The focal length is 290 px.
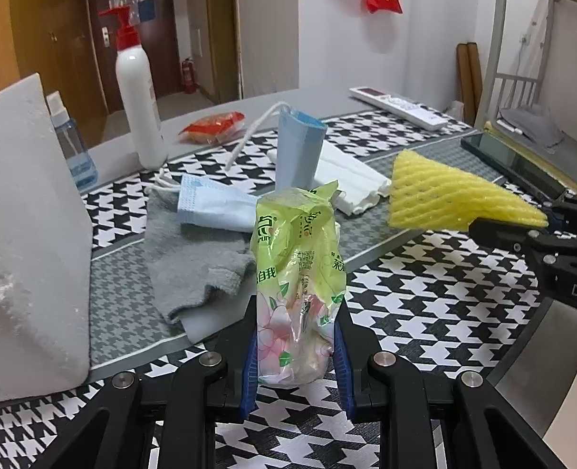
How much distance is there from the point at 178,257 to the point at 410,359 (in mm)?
173

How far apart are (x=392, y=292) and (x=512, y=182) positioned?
256 mm

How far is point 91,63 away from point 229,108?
3231 mm

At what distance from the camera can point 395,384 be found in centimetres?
6.6

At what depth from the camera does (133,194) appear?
0.931ft

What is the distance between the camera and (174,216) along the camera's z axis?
217 mm

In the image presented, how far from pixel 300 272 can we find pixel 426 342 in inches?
4.21

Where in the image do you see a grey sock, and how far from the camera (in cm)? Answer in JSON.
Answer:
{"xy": [194, 263], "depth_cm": 20.5}

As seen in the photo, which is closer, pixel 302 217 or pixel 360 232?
pixel 302 217

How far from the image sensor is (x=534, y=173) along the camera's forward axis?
0.920 feet

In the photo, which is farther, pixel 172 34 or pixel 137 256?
pixel 172 34

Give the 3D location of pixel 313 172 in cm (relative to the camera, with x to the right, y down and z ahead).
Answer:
(1.8, -4.3, 19.9)

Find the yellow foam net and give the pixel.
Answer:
[451, 194]

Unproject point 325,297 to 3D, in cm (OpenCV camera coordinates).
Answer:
(1.4, 2.4, 10.9)

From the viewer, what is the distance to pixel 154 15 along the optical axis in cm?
249.4

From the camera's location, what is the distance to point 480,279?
0.615 feet

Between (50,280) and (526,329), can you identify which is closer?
(50,280)

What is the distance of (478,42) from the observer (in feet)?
5.188

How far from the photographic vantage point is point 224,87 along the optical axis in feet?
8.352
